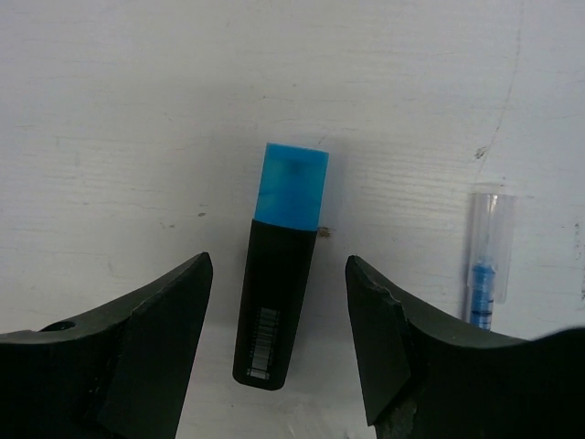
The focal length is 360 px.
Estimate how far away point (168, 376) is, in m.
0.10
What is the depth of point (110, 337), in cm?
7.0
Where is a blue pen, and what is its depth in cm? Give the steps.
Location: (490, 249)
Endpoints: (469, 260), (509, 262)
Size in pixels = √((509 − 469)² + (262 − 260)²) = 40 px
Physical size ≈ 1.7 cm
Distance from the camera = focal length × physical size / size in pixels = 360 × 1.7 / 40 = 15.3 cm
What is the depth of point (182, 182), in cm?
16.2
